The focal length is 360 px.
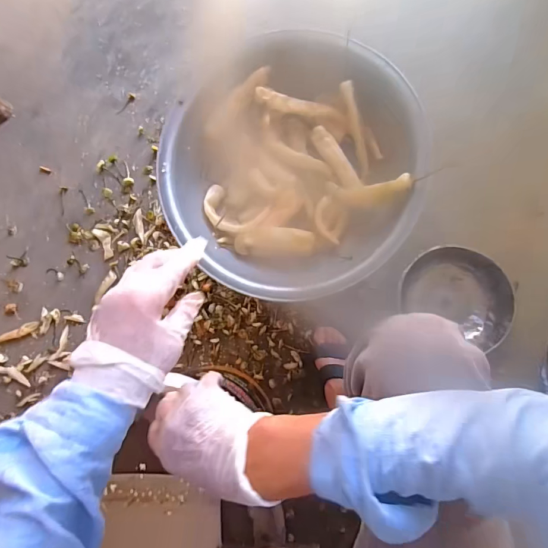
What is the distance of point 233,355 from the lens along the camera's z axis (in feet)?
2.667

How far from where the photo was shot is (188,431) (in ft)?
1.012

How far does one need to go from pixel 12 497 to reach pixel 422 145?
0.529m

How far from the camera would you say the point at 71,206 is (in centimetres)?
93.7

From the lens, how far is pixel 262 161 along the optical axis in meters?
0.539

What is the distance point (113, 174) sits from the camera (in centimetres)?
91.7

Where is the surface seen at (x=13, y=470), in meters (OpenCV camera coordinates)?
(-0.162, 0.123, 0.228)

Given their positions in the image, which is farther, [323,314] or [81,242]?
[81,242]

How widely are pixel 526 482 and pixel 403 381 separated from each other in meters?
0.112

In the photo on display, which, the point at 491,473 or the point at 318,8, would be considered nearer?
the point at 491,473

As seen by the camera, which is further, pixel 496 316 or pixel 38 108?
pixel 38 108

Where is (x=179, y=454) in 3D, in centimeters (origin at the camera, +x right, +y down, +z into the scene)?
(-7.9, 15.3, 30.8)

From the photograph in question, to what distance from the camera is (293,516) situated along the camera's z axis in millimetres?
454

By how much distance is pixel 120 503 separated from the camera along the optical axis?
1.384 ft

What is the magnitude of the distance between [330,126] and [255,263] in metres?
0.229

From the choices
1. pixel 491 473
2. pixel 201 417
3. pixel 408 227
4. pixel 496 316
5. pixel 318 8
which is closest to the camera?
pixel 491 473

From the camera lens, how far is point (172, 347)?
0.945 feet

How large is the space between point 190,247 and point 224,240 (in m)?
0.206

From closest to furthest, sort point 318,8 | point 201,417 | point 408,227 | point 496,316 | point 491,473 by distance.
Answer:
1. point 491,473
2. point 201,417
3. point 408,227
4. point 496,316
5. point 318,8

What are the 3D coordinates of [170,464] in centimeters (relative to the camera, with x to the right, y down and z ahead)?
(-8.8, 16.3, 31.2)

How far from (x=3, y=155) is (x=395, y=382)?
44.28 inches

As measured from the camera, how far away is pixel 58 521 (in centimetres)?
22.7

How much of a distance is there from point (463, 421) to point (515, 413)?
0.102 feet
